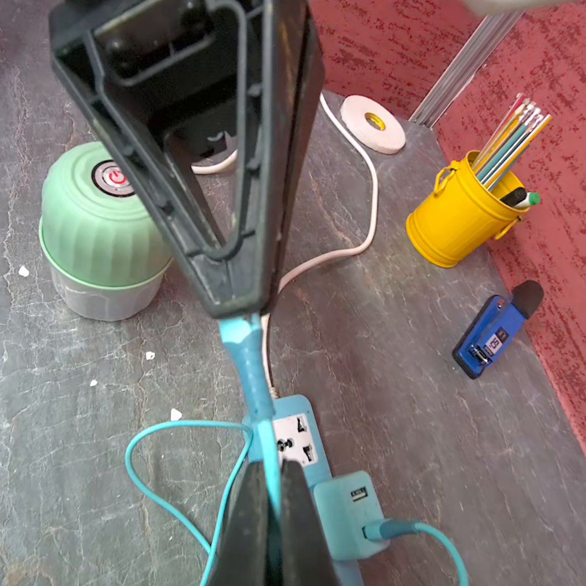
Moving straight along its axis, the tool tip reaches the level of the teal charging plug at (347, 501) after 8.1 centimeters.
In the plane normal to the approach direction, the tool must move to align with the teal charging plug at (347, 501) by 4.1 centimeters to the right and 12.5 centimeters down.
